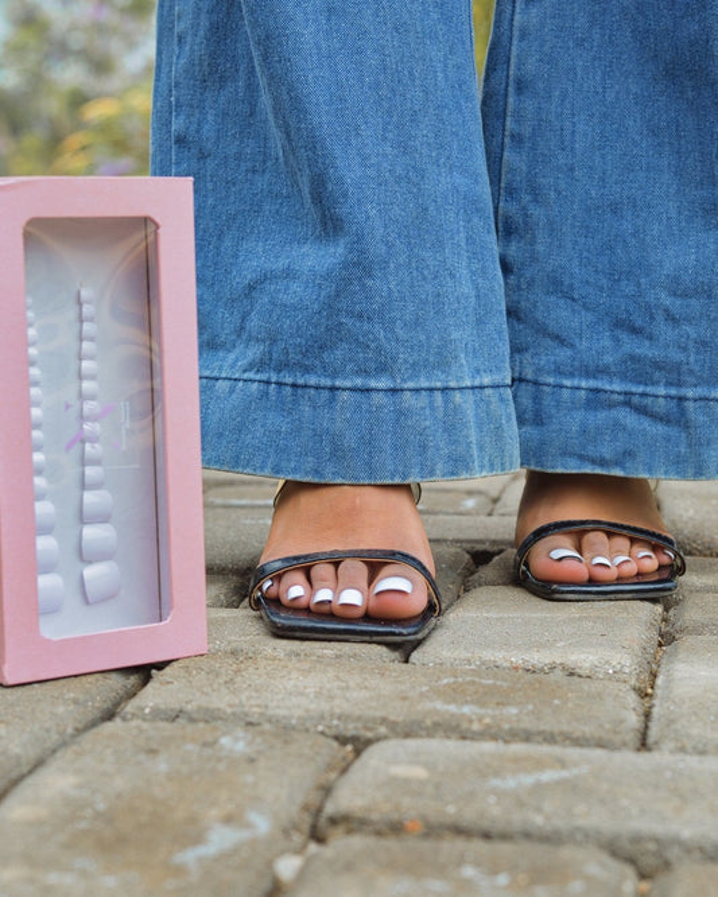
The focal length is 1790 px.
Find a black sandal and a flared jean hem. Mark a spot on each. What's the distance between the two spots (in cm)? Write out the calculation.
Black sandal: pixel (338, 624), depth ≈ 88.4 cm
Flared jean hem: pixel (357, 431), depth ≈ 91.5 cm
Difference in the image plane ≈ 9.6 cm
Depth difference = 91.5 - 88.4 = 3.1 cm
Distance = √(difference in the image plane² + depth difference²) = √(9.6² + 3.1²) = 10.1 cm
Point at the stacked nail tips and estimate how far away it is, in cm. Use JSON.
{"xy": [41, 486], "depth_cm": 83.5}
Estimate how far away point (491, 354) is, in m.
0.95
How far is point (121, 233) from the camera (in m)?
0.84
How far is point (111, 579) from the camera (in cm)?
85.2
